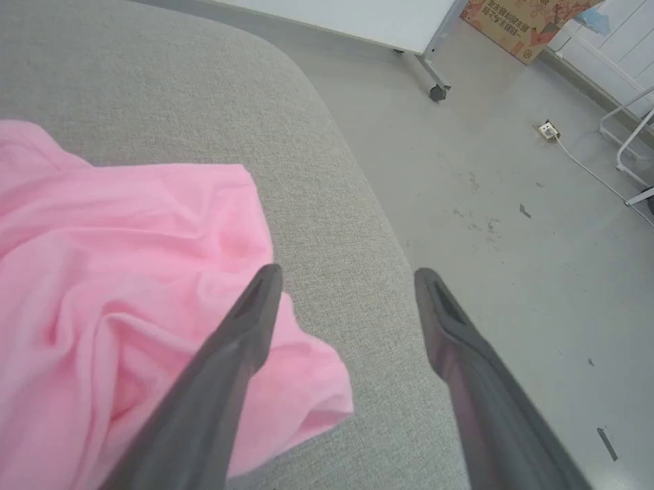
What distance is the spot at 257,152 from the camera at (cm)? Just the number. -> 22.0
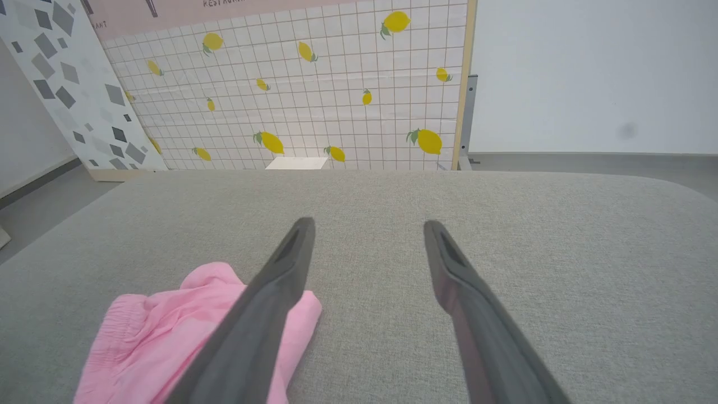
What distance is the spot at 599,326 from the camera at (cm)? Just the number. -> 21.5
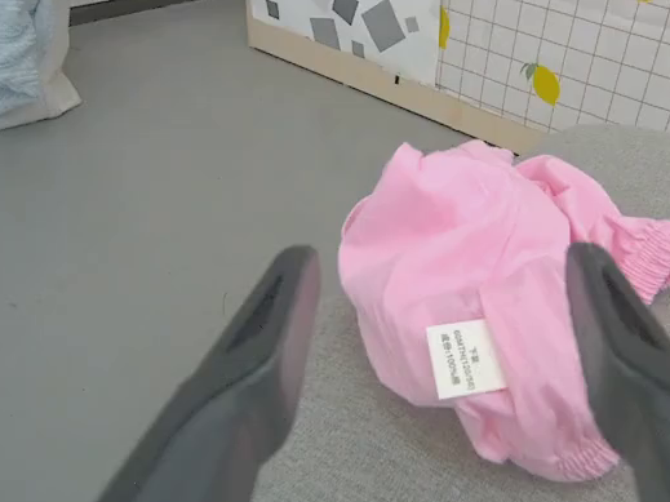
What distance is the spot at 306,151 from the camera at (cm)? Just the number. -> 115.3
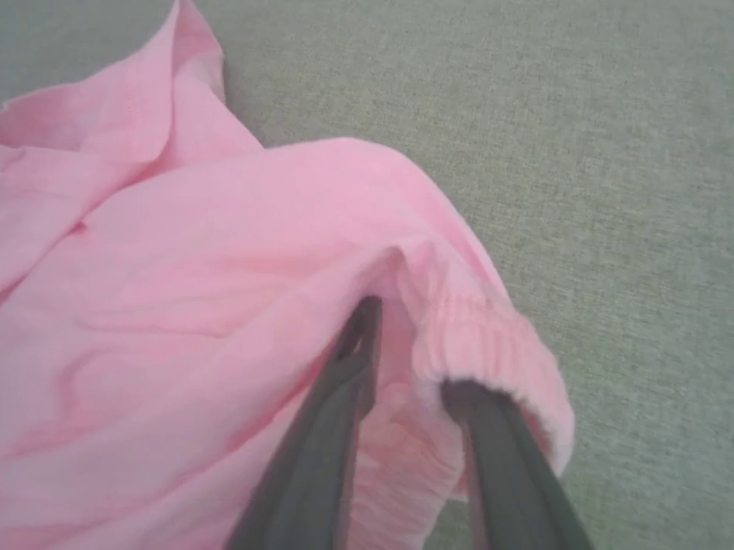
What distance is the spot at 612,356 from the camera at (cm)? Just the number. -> 11.4
